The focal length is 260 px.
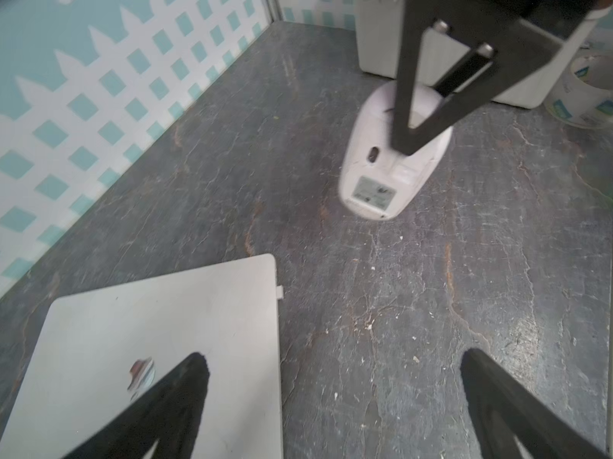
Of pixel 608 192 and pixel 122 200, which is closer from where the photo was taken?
pixel 608 192

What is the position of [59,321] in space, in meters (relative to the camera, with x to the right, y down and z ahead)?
(-0.317, 0.110, 0.372)

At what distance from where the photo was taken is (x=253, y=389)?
0.273 m

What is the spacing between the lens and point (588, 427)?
0.656 feet

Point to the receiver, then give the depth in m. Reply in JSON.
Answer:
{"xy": [280, 291], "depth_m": 0.319}

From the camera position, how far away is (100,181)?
51.2 centimetres

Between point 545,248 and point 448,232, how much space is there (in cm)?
10.5

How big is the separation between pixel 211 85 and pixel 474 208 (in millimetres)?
569

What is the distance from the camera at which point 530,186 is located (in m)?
0.306

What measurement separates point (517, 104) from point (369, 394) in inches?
17.34

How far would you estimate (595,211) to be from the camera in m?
0.273

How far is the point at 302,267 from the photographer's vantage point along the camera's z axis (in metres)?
0.333

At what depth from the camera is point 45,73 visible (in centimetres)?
41.1

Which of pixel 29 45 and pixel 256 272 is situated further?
pixel 29 45

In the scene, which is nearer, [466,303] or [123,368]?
[466,303]

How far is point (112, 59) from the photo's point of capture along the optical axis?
1.532 feet

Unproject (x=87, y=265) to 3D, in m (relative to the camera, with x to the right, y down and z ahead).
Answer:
(-0.321, 0.049, 0.419)

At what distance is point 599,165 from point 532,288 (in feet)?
0.662
